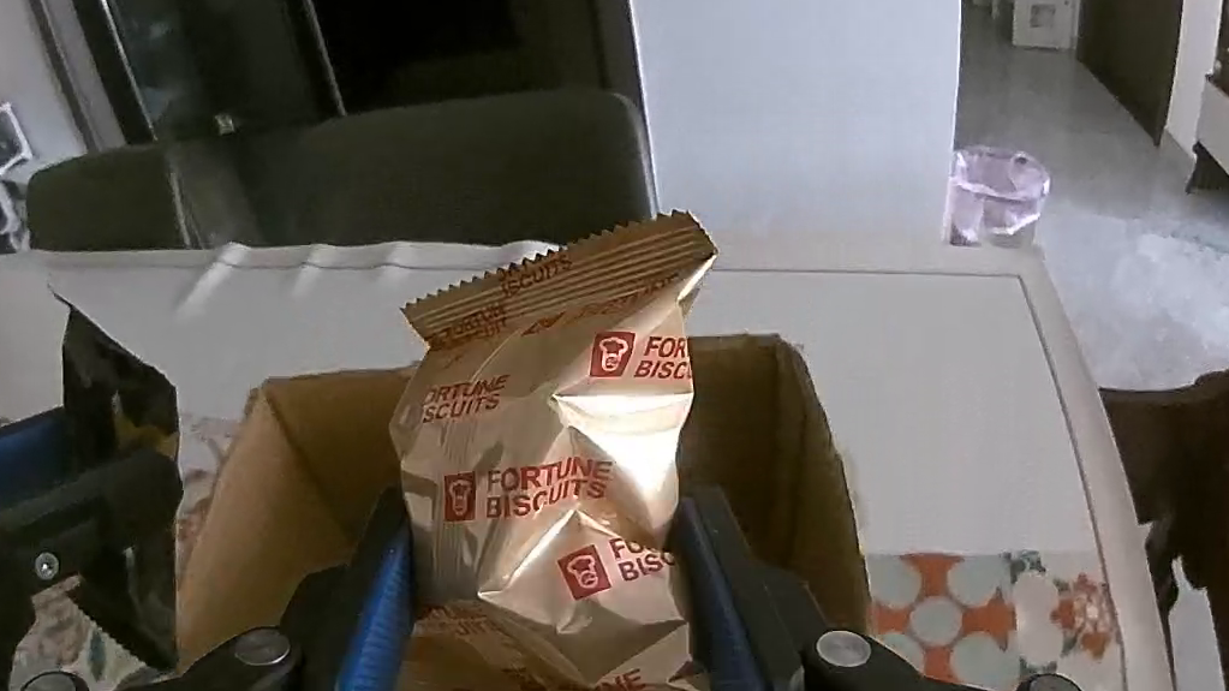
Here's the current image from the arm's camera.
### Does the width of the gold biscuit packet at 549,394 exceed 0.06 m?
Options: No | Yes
No

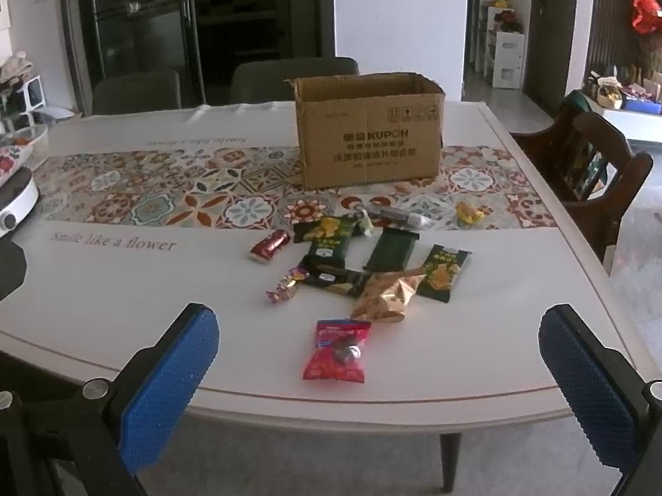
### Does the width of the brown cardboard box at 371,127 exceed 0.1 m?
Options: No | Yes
Yes

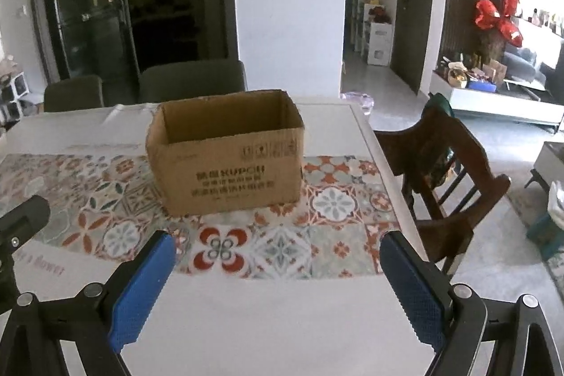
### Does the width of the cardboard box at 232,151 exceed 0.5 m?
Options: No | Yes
No

